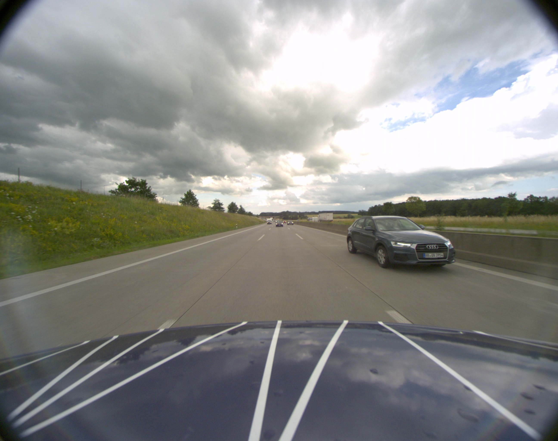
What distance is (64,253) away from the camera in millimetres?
10890

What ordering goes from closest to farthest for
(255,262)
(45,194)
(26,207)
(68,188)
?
(255,262) < (26,207) < (45,194) < (68,188)

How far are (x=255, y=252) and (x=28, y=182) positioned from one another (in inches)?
834

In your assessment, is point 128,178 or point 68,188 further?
point 128,178

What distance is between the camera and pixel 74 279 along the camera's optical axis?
621 cm

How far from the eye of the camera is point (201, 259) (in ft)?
29.0

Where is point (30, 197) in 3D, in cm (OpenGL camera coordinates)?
(-1847, 183, -1451)

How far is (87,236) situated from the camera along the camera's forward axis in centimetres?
1312

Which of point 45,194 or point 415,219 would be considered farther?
point 415,219

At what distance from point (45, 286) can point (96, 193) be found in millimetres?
22793

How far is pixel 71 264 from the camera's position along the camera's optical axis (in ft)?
27.2

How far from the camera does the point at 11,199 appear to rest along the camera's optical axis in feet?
43.8

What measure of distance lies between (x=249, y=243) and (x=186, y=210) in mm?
31399

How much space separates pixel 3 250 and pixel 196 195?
5443 cm

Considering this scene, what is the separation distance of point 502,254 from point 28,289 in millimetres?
13180

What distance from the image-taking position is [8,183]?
48.3 feet

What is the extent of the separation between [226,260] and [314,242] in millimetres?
7186

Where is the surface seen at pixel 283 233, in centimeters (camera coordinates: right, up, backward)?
(37, -129, -2301)

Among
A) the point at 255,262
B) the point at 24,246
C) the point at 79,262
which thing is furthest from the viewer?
the point at 24,246

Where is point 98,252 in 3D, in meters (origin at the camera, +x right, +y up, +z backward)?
(-11.41, -1.85, -12.30)

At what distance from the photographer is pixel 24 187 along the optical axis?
1559 cm

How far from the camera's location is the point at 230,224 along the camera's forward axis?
51.6 m

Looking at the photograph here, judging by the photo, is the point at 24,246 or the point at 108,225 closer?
the point at 24,246
